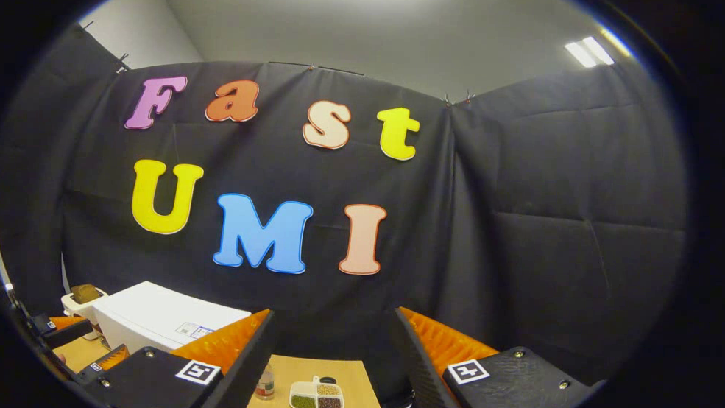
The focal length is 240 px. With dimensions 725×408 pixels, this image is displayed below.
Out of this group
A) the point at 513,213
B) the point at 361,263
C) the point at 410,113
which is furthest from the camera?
the point at 410,113

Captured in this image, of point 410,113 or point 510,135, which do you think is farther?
point 410,113

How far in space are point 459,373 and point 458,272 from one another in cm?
78.0

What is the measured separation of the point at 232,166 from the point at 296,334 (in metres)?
0.714

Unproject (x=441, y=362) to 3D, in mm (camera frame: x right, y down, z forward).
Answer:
(38, 78, 77)

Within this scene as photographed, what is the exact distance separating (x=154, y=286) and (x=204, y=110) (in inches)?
30.42

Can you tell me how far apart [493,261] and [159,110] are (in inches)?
56.69

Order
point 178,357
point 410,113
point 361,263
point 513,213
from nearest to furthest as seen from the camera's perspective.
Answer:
point 178,357 < point 513,213 < point 361,263 < point 410,113

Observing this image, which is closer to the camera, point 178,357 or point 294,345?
point 178,357

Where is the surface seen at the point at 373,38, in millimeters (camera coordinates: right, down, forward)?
(160, -1662, 1597)

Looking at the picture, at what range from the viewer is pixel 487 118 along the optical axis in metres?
0.824

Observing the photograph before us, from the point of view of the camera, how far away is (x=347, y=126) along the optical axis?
914 millimetres

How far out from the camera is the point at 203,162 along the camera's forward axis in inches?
27.22

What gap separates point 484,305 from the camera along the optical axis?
0.629 m

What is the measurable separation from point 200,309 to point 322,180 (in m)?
0.624

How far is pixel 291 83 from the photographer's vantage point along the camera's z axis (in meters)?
0.871

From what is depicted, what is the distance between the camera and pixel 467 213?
0.837 metres

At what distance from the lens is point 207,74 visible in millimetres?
746

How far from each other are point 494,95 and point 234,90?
43.43 inches

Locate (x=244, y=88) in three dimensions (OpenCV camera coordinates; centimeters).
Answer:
(-47.6, -57.0, 79.2)

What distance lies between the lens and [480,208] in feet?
2.595

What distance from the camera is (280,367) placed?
1.821ft

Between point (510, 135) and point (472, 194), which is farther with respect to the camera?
point (472, 194)
